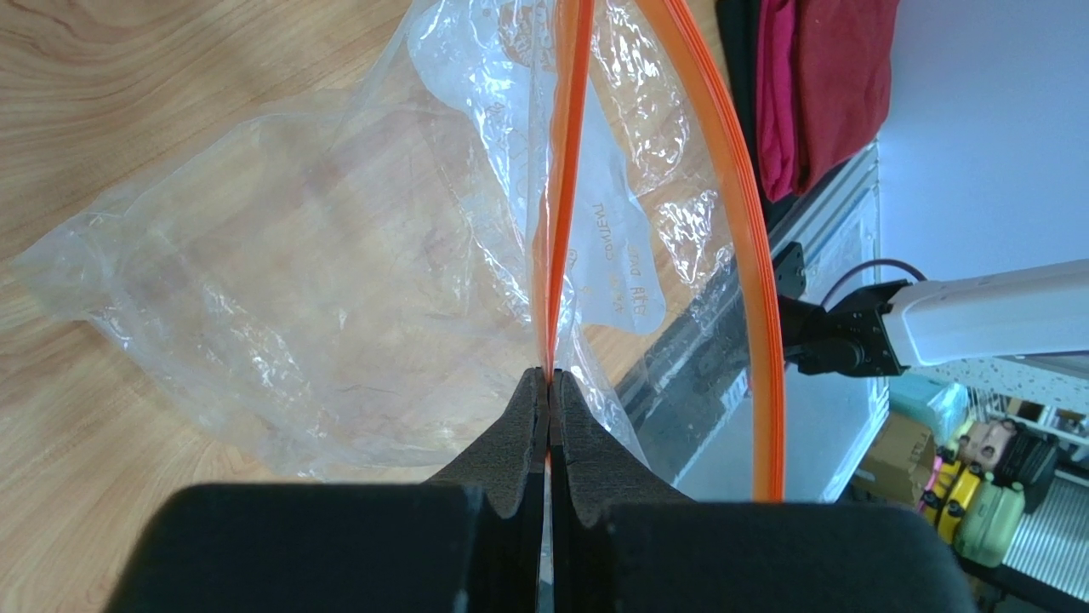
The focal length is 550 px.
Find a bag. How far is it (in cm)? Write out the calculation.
Position in the image: (989, 526)
Opposite edges: (974, 561), (1005, 488)
Size in pixels = sqrt((1005 - 974)^2 + (561 - 488)^2) = 79 px
True size: about 45.3 cm
Distance from the camera = focal length * true size / size in pixels = 550 * 45.3 / 79 = 315.4 cm
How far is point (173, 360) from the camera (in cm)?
24.5
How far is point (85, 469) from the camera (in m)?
0.233
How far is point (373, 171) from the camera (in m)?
0.283
